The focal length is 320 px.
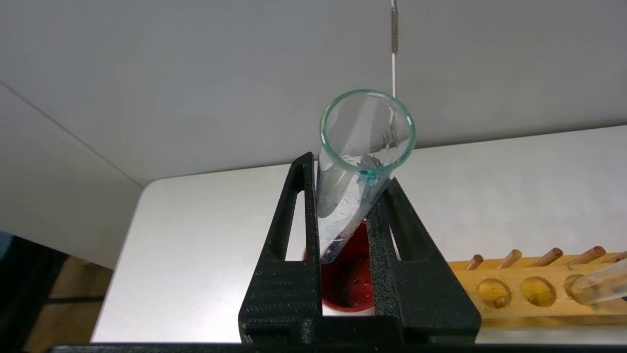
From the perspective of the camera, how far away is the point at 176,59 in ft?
1.036

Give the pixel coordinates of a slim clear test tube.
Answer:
[360, 161]

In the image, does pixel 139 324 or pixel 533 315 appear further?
pixel 139 324

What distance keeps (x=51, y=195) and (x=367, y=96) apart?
2.178 feet

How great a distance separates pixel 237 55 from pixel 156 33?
0.248ft

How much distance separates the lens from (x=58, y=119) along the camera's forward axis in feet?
1.277

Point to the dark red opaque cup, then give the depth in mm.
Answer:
(348, 284), 344 mm

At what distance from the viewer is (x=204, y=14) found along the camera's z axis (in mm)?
278

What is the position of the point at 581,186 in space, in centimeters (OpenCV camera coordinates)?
(30.1, 1.3, 34.8)

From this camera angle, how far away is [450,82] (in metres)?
0.337

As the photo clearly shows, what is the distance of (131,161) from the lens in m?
0.463

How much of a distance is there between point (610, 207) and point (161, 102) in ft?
1.653

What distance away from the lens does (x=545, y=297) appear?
9.20 inches

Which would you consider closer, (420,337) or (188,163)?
(420,337)

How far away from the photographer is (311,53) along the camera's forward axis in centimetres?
31.0

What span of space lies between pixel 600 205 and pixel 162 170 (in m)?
0.558

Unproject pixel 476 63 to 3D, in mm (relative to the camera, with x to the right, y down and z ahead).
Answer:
(167, -111, 315)

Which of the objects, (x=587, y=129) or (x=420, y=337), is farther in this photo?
(x=587, y=129)

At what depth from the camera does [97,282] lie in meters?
1.361
